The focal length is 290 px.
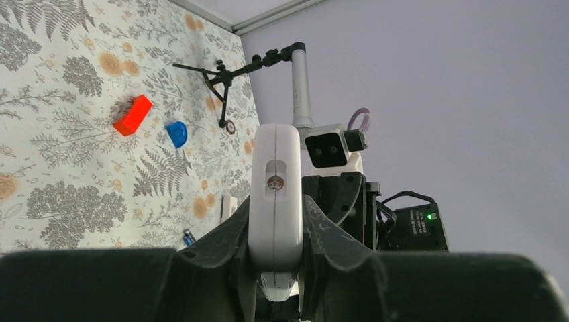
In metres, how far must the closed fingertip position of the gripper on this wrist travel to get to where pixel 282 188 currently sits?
0.05

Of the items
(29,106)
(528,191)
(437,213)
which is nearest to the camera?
(437,213)

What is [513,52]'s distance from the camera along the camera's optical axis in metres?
0.70

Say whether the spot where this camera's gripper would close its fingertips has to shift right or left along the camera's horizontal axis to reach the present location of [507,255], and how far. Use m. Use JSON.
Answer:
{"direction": "right", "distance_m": 0.029}

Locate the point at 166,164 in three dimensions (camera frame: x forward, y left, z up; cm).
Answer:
(55.4, 23.1, 0.0)

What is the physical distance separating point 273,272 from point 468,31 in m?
0.87

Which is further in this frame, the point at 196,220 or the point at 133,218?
the point at 196,220

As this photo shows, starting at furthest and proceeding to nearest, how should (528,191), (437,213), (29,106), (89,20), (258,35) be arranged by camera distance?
(258,35) → (528,191) → (89,20) → (29,106) → (437,213)

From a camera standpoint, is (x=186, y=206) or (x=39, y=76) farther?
(x=186, y=206)

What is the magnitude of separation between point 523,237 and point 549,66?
0.43m

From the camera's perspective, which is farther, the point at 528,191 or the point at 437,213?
the point at 528,191

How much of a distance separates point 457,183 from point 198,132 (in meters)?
0.69

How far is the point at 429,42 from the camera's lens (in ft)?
2.51

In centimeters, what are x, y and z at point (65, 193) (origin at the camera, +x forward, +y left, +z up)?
(38.2, 29.5, -3.9)

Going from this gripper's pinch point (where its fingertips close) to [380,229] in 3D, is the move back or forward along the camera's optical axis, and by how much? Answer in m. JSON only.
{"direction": "forward", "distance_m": 0.177}

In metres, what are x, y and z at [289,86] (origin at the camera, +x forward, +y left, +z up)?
(0.927, -0.012, 0.248)

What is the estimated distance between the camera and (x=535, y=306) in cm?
3.0

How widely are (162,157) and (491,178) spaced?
0.81 m

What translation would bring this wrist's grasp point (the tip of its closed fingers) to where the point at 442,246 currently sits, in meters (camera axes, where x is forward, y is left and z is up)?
(0.146, -0.164, -0.066)

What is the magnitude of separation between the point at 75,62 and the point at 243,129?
468mm

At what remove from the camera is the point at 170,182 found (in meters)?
0.56

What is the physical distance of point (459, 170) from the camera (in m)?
0.78

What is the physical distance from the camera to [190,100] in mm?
654

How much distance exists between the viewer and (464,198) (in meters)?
0.78

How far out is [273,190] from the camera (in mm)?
97

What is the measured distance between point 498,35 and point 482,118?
8.02 inches

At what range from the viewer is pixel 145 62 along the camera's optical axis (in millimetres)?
552
